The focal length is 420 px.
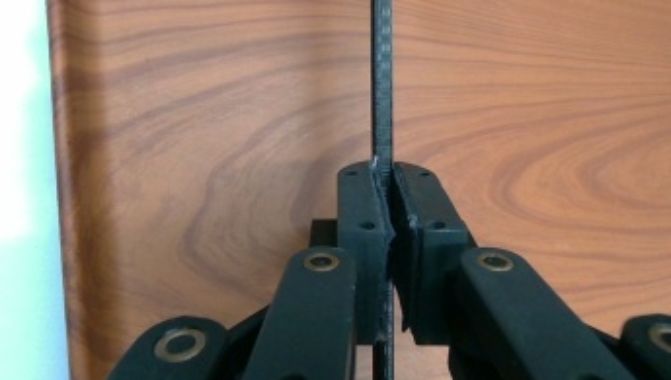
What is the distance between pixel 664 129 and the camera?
197 mm

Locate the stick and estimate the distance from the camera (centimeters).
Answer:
[381, 73], 9.7 centimeters

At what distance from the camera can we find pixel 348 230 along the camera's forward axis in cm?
7.6

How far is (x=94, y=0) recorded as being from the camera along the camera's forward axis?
0.368ft

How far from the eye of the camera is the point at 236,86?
0.12 meters

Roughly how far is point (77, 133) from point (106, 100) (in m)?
0.01

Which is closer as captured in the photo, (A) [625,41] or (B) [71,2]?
(B) [71,2]

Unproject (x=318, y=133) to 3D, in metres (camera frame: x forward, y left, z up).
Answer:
(0.127, 0.005, 0.017)

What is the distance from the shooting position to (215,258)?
109 mm

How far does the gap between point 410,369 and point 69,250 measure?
9.2 centimetres

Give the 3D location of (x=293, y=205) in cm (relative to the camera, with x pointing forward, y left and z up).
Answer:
(11.9, 1.2, -0.4)

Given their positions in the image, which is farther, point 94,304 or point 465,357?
point 94,304

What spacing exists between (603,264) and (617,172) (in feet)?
0.14

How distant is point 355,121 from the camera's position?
0.13 metres

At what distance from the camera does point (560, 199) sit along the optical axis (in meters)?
0.16

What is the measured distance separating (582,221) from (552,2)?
0.325 feet

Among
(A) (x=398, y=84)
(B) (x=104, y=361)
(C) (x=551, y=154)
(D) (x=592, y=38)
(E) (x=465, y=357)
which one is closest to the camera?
(E) (x=465, y=357)

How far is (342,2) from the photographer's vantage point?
5.57 inches
